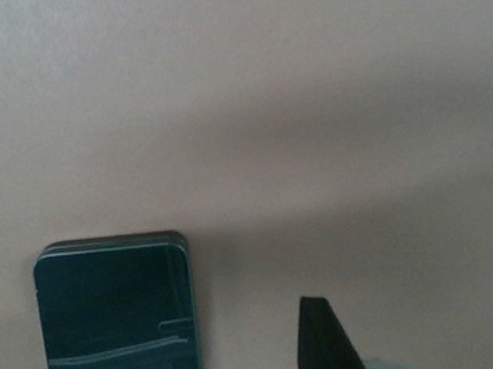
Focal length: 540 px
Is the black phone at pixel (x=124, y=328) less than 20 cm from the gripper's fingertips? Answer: Yes
